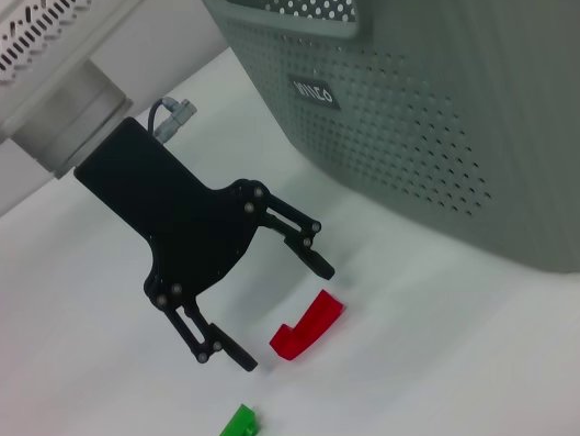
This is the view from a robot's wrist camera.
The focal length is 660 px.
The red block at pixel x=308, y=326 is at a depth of 41 centimetres.
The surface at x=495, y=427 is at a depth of 32 centimetres.
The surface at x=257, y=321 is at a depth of 45 centimetres.
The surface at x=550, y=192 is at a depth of 32 centimetres.
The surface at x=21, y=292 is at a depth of 65 centimetres.
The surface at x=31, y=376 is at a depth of 54 centimetres.
